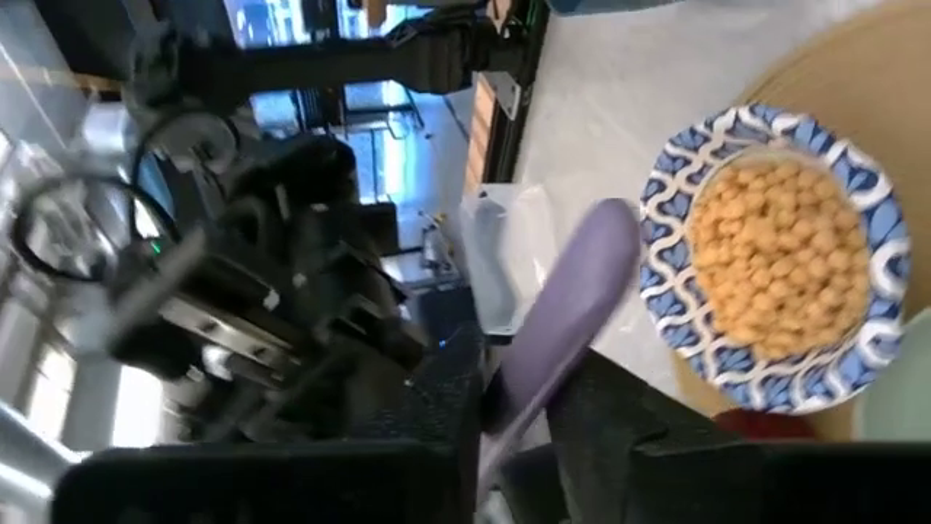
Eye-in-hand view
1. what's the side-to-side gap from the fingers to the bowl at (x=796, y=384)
right: 17.7 cm
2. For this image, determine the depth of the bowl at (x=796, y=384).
26.8 cm
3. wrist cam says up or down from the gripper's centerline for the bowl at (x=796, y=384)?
down
